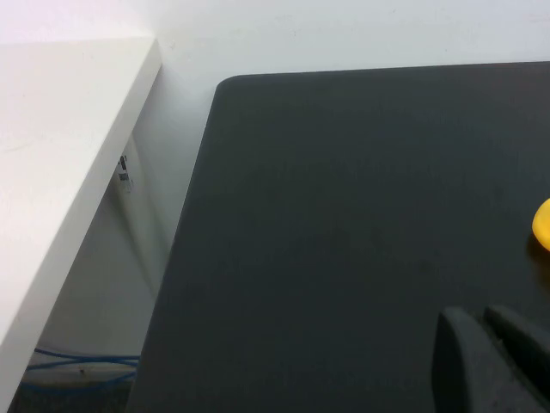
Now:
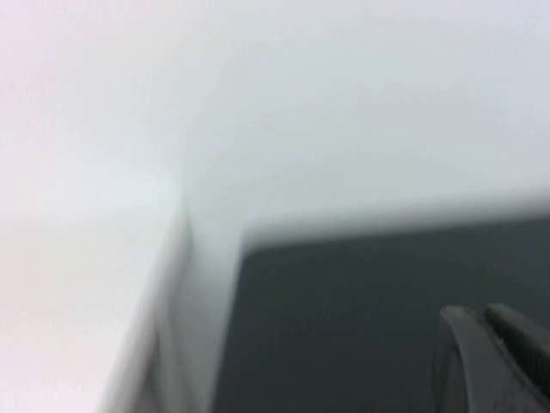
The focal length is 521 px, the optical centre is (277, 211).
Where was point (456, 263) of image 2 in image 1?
[434, 141]
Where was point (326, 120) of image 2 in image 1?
out of view
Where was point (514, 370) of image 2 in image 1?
on the gripper
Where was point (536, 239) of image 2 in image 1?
[517, 121]
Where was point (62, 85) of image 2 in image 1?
out of view
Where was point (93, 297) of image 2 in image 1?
[50, 153]
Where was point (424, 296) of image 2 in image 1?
[397, 171]
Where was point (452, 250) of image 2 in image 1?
[431, 128]
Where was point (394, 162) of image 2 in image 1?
[381, 29]
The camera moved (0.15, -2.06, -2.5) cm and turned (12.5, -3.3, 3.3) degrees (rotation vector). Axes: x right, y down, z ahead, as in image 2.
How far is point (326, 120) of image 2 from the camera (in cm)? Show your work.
In image 1: out of view, so can't triangulate
Estimated depth ≈ 66.9 cm
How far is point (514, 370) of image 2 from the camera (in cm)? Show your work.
In image 1: it moves with the camera, so can't triangulate
Estimated depth ≈ 8.7 cm
